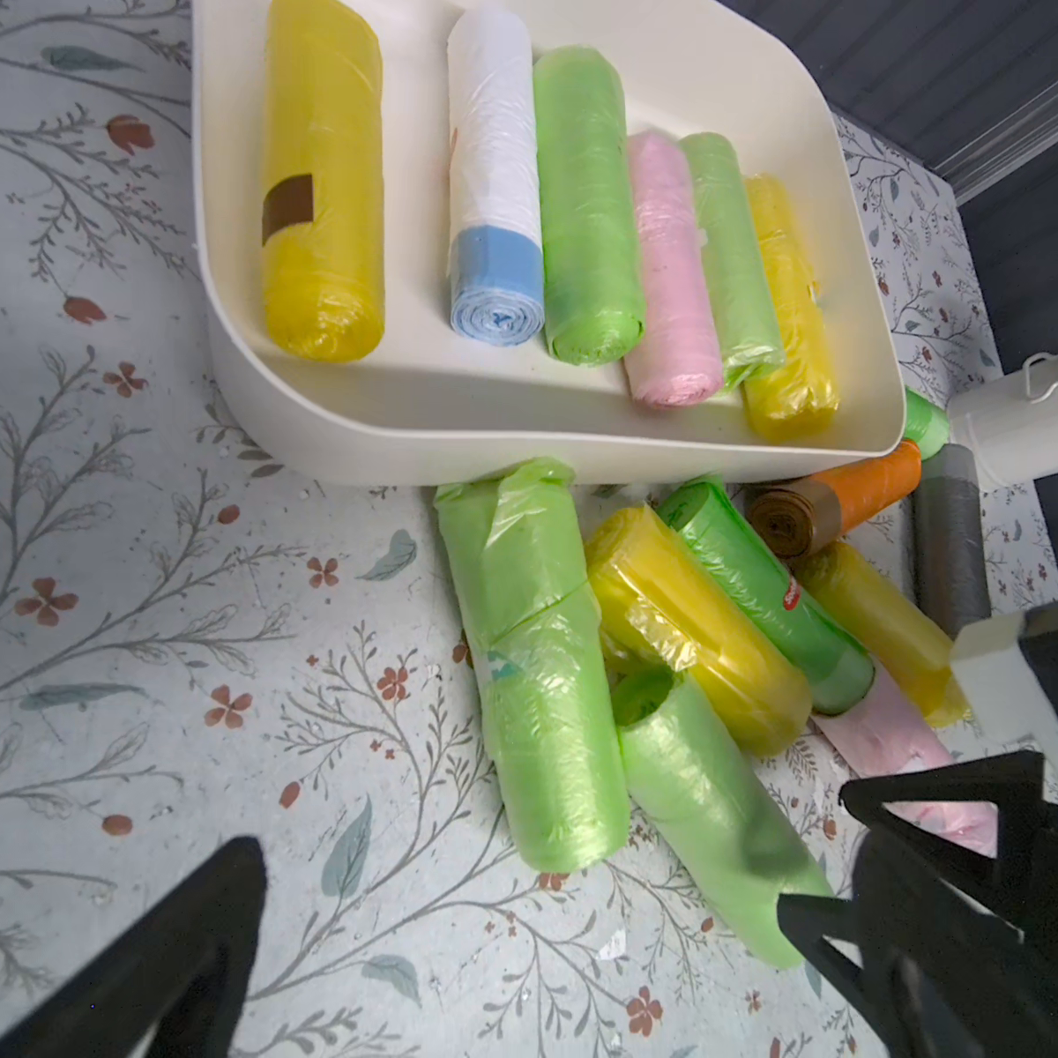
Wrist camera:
Measured across, the pale green trash-bag roll at (x=510, y=523) comes to 4.9 centimeters.
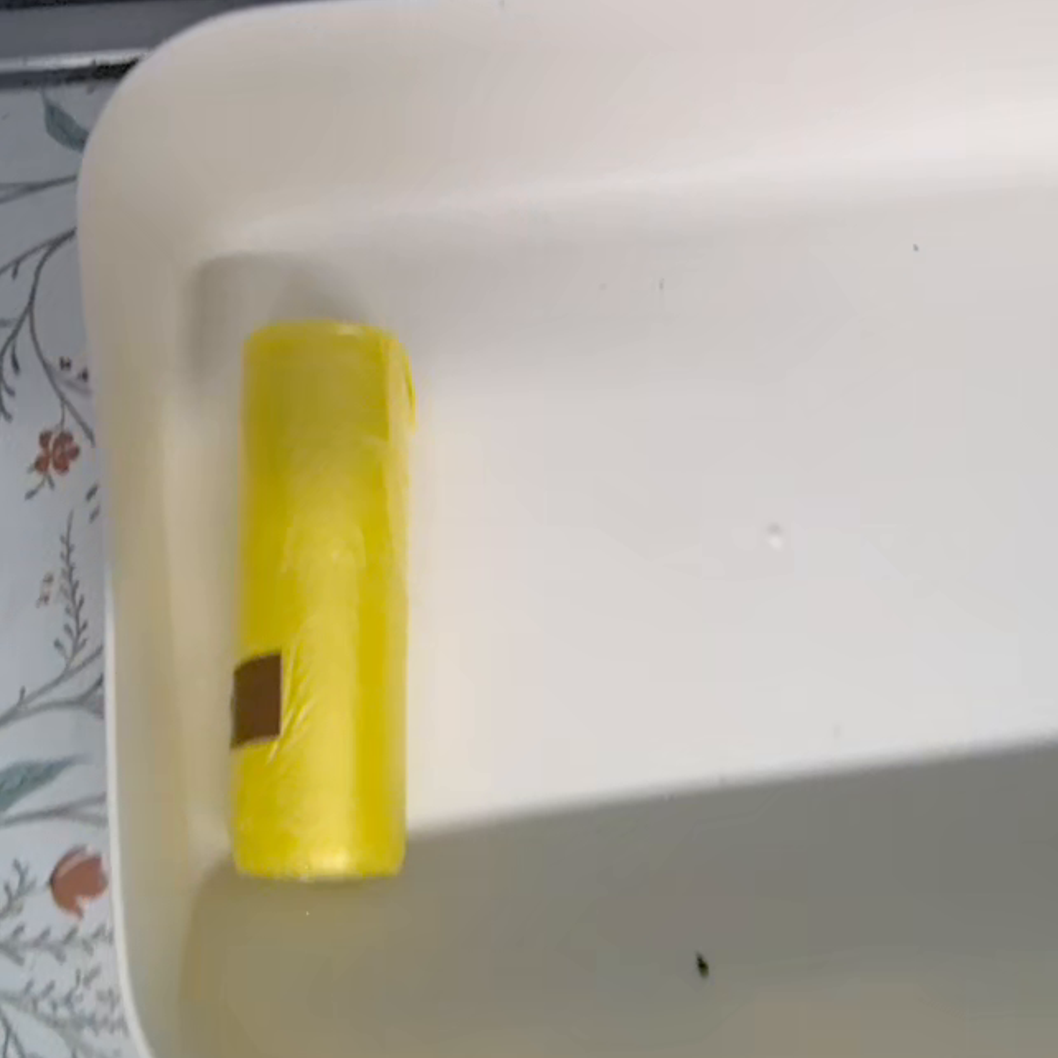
Measured across, the yellow roll at (x=313, y=674) comes to 4.0 centimeters.
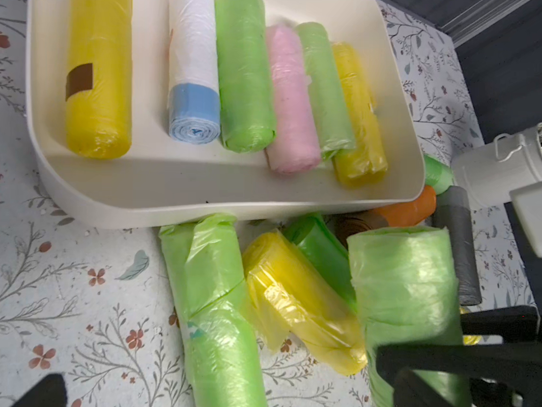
Measured across, the blue roll at (x=193, y=100) comes to 4.0 centimeters.
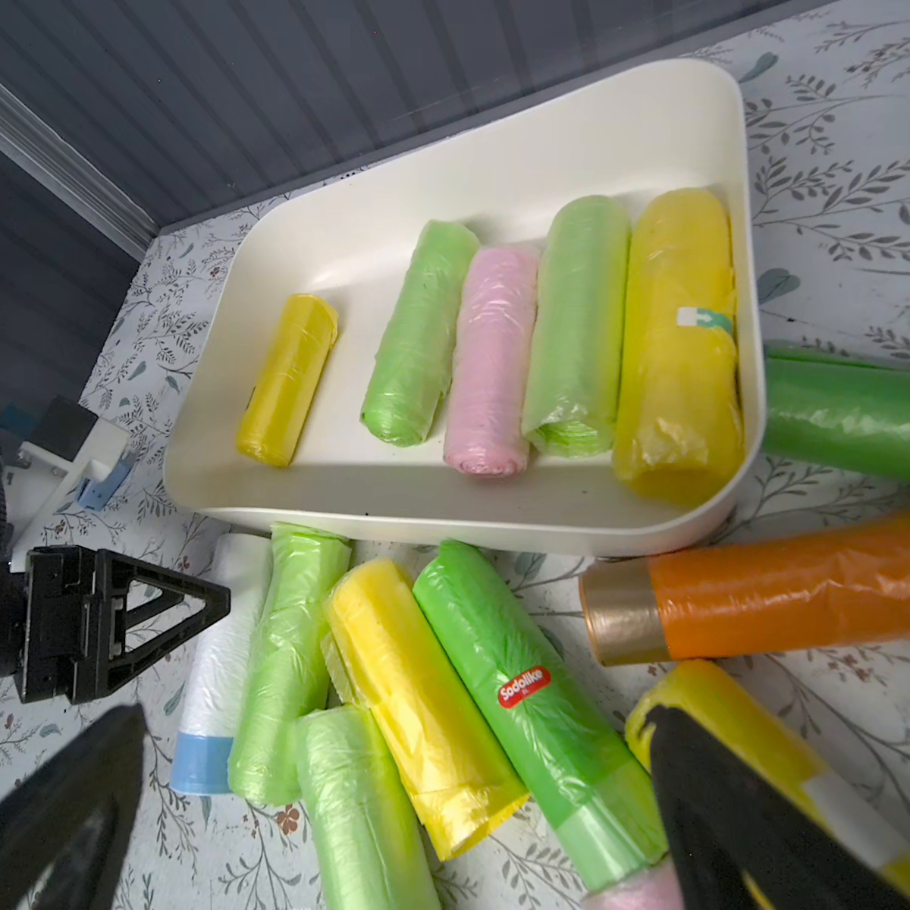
Measured across, the pink roll at (x=486, y=447) comes to 4.5 centimeters.
